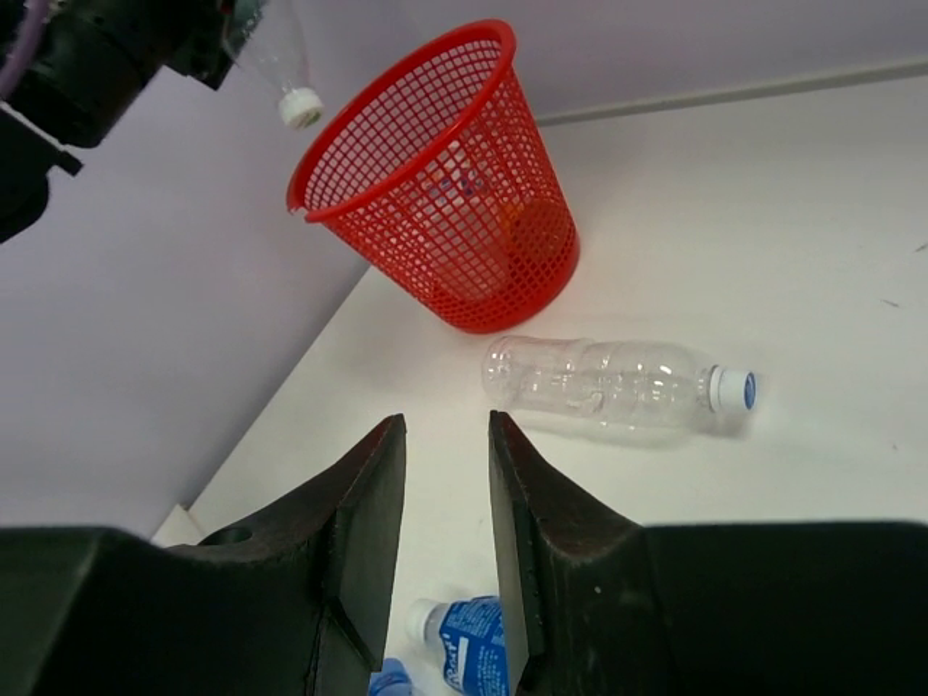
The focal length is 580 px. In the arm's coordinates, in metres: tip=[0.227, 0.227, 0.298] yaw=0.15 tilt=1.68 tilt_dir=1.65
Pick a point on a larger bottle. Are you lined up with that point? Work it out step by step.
Larger bottle: at (632, 383)
Spot straight below the gripper: below the image
Offset right in the image ≈ 0.001 m
Offset up in the image ≈ 0.214 m
Image right, in the arm's axes = (cos(yaw), sin(yaw)) = (cos(0.15), sin(0.15)) = (0.989, 0.149)
Image up, in the arm's axes = (-sin(yaw), cos(yaw)) = (-0.149, 0.989)
Move = offset right · image right + offset up · image up = 0.001 · (0.989, 0.149) + 0.214 · (-0.149, 0.989) = (-0.031, 0.212) m
New position = tip + move = (0.227, 0.227) + (-0.031, 0.212) = (0.196, 0.439) m
Distance to move = √((-0.031)² + 0.212²) = 0.214 m
Lined up (within 0.02 m)? 0.214 ≥ 0.02, so no
